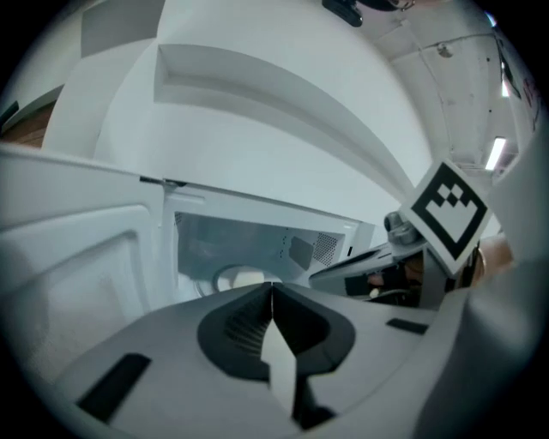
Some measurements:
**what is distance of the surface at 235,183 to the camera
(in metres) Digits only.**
0.453

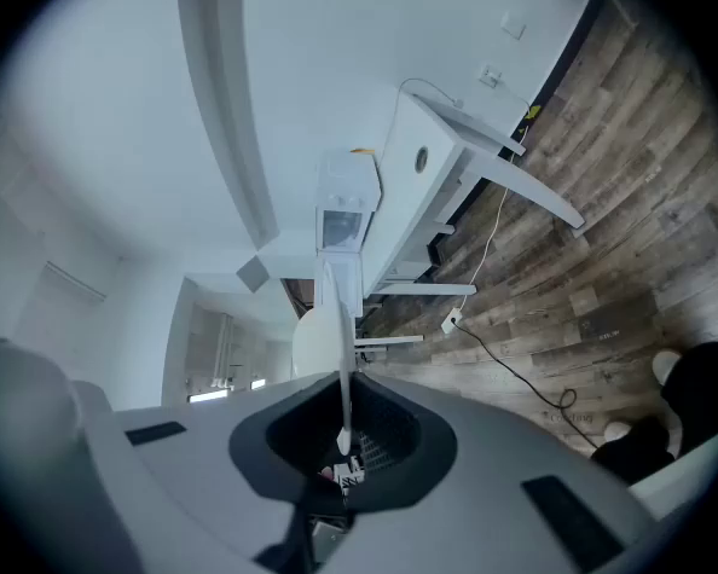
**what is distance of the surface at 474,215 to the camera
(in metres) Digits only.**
1.071

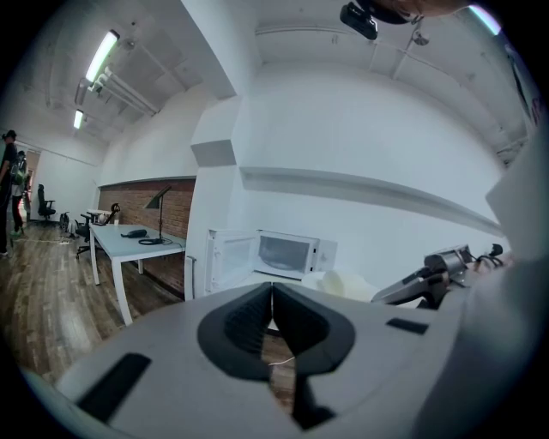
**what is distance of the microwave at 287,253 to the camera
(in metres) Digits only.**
0.704

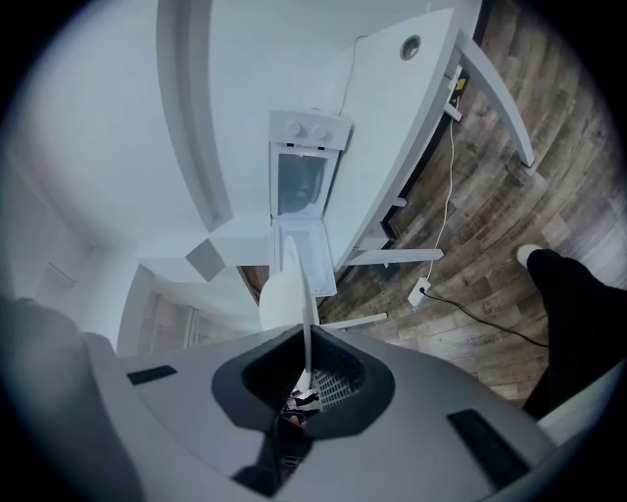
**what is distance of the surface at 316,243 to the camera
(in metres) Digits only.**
0.632

